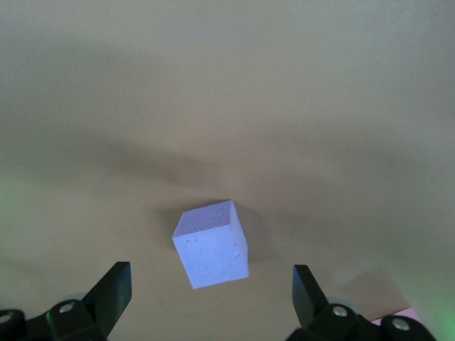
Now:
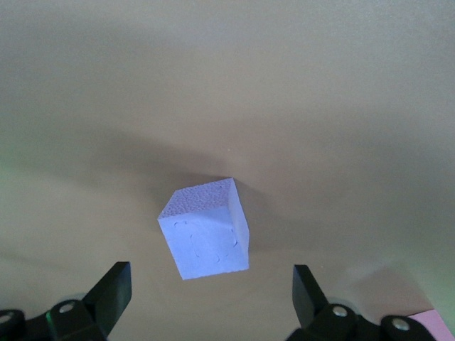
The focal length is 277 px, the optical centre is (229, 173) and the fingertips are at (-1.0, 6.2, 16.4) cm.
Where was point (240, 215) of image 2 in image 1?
[240, 232]
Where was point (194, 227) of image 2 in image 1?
[203, 244]
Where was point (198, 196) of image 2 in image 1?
[204, 217]
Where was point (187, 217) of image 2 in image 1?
[197, 235]
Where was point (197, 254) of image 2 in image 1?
[205, 266]
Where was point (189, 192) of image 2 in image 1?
[196, 213]
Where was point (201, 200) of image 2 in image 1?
[207, 221]
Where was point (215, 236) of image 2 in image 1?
[220, 250]
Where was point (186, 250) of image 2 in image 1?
[196, 263]
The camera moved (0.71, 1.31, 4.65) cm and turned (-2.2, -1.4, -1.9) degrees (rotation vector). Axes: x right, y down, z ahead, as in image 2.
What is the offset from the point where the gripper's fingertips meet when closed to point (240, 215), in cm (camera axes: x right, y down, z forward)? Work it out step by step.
Match in image 1: (240, 232)
Lens distortion: small
Corrected for the turn = (240, 232) rotated by (2.2, 1.4, 1.9) degrees = (245, 221)
Parallax in y = 221 − 215 = 6 px, too small to triangulate
Depth by eye ≈ 25.8 cm
Right of the camera = (x − centre x) × depth / focal length = (240 − 229) × 25.8 / 277 = 1.0 cm
Down from the camera = (y − centre y) × depth / focal length = (215 − 173) × 25.8 / 277 = 3.9 cm
From the fingertips = (right, down, depth) − fingertips = (1.0, 3.9, 25.8) − (-1.0, 6.2, 16.4) = (2.0, -2.3, 9.4) cm
Would closing now pinch that exact spot? no
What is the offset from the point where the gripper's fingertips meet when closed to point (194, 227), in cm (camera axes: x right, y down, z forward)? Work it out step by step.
Match in image 1: (203, 244)
Lens distortion: small
Corrected for the turn = (203, 244) rotated by (2.2, 1.4, 1.9) degrees = (208, 232)
Parallax in x = 208 − 194 = 14 px
Pixels from centre = 208 − 229 = -21 px
Depth = (focal length × move right − pixels from centre × move ahead) / parallax = (277 × 0.71 − (-21) × 4.65) / 14 = (196.67 − (-97.65)) / 14 = 294.32 / 14 = 21.0 cm
Right of the camera = (x − centre x) × depth / focal length = (194 − 229) × 21.0 / 277 = -2.7 cm
Down from the camera = (y − centre y) × depth / focal length = (227 − 173) × 21.0 / 277 = 4.1 cm
From the fingertips = (right, down, depth) − fingertips = (-2.7, 4.1, 21.0) − (-1.0, 6.2, 16.4) = (-1.7, -2.1, 4.6) cm
Would closing now pinch that exact spot? no
